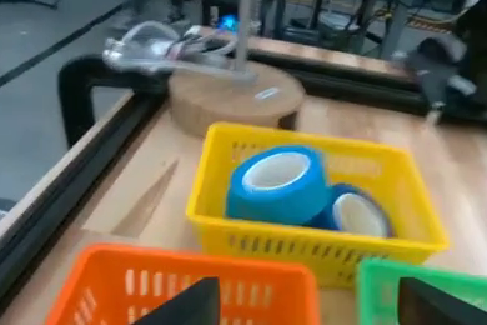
If you cut the photo in half but wanted to keep the part of the orange basket seen at column 126, row 278, which half would you keep, left or right?
(A) right
(B) left
(B)
Would a gripper entering from the right border of the photo reach the orange basket seen at column 126, row 278 sooner than one entering from the left border?
(A) yes
(B) no
(B)
